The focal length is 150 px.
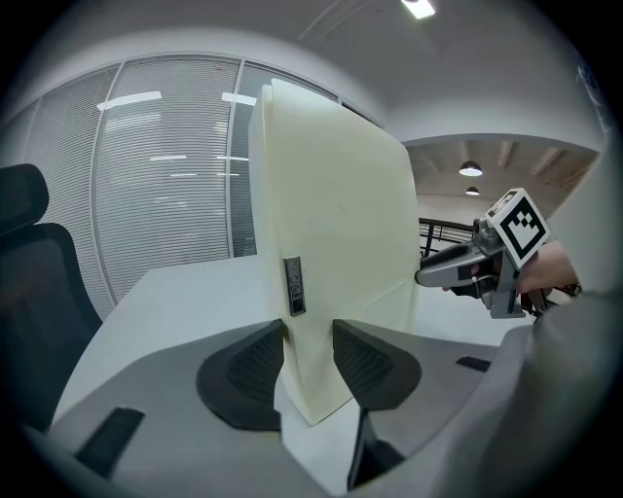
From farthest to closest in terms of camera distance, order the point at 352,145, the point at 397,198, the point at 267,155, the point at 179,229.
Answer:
the point at 179,229, the point at 397,198, the point at 352,145, the point at 267,155

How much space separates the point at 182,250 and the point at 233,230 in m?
0.400

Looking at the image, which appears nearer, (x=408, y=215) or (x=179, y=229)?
(x=408, y=215)

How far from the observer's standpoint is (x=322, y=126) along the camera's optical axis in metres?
0.103

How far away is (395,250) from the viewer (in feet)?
0.472

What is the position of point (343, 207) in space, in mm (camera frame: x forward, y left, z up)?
(112, -26, 33)

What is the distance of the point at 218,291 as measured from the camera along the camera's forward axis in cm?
36.9

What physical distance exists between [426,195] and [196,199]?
6.038 m

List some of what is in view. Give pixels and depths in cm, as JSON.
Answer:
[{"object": "small dark rectangular label", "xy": [294, 286], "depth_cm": 9.7}]

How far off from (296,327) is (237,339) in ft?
0.144

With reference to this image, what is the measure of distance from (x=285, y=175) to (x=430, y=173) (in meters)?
5.570

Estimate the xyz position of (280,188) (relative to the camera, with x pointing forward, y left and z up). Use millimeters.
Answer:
(92, 19, 40)

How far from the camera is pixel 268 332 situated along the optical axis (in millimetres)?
81

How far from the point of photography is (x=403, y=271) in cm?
15.1

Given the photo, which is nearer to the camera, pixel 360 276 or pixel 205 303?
pixel 360 276

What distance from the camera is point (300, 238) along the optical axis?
98 millimetres

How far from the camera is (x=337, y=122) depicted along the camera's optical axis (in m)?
0.109

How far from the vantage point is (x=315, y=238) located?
0.103 metres
